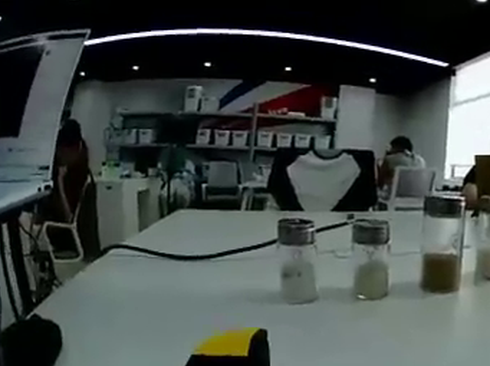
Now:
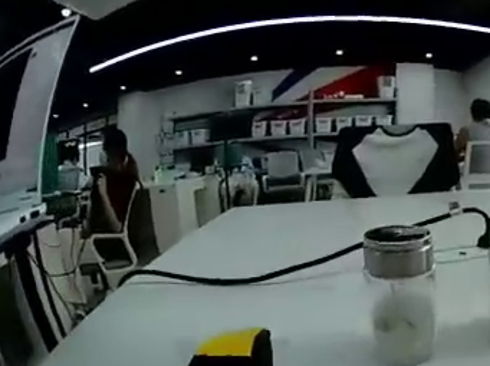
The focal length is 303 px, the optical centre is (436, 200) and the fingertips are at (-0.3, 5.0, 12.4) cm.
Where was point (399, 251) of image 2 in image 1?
[299, 230]
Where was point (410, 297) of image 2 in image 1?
[302, 258]
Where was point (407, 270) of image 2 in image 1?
[302, 241]
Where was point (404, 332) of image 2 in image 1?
[296, 279]
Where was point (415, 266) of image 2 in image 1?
[306, 239]
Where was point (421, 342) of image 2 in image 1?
[308, 288]
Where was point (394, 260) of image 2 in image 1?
[295, 234]
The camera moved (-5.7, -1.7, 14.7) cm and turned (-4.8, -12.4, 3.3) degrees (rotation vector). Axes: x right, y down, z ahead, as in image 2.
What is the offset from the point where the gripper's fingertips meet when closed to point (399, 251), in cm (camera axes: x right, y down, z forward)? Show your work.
Match in image 1: (299, 230)
Lens distortion: too large to triangulate
Depth ≈ 17.0 cm
Right of the camera ≈ -2.2 cm
Down from the camera ≈ 3.0 cm
Offset = (right, down, depth) - fingertips = (-2.2, 3.0, 17.0) - (-0.3, 5.0, 12.4) = (-1.9, -2.0, 4.6) cm
Is that point where the fingertips would close? no
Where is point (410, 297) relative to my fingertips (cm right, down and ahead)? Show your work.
Match in image 1: (302, 258)
Lens distortion: too large to triangulate
Depth ≈ 17.4 cm
Right of the camera ≈ -1.6 cm
Down from the camera ≈ 5.8 cm
Offset = (right, down, depth) - fingertips = (-1.6, 5.8, 17.4) - (-0.3, 5.0, 12.4) = (-1.3, 0.8, 5.0) cm
Is that point where the fingertips would close? no
